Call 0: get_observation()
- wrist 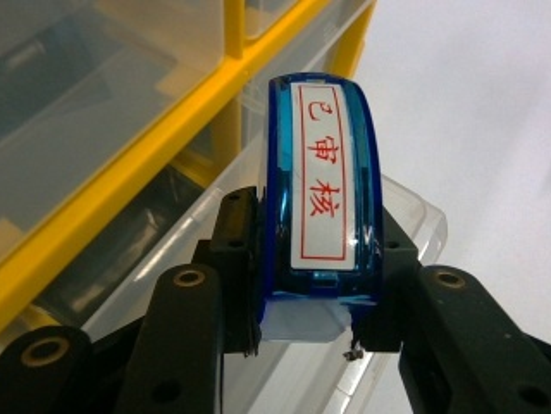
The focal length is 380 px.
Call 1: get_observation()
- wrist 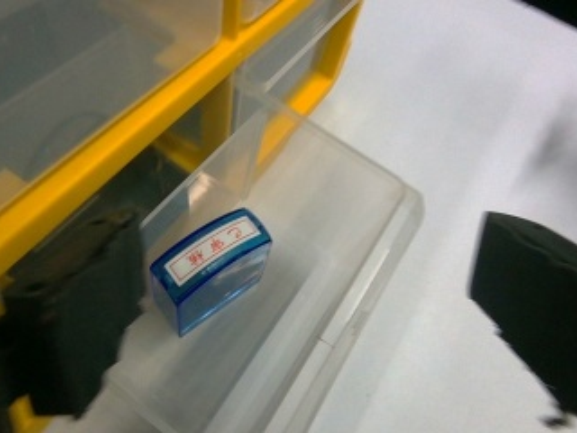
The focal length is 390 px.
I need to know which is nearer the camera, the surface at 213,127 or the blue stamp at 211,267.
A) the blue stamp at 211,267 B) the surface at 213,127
A

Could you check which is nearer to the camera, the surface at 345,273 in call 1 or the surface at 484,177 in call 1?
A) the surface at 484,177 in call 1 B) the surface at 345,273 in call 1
B

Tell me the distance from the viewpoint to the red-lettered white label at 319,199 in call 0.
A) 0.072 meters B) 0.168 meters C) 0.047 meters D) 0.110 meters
A

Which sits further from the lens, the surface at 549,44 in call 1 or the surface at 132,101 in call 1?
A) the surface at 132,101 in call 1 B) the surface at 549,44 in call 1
B

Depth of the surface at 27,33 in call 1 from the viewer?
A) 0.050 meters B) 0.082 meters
B

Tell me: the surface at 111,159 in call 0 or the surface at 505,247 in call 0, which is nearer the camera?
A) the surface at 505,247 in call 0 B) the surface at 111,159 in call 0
B

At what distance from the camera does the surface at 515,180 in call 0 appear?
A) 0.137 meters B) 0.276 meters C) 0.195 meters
B

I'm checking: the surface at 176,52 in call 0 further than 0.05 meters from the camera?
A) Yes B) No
A

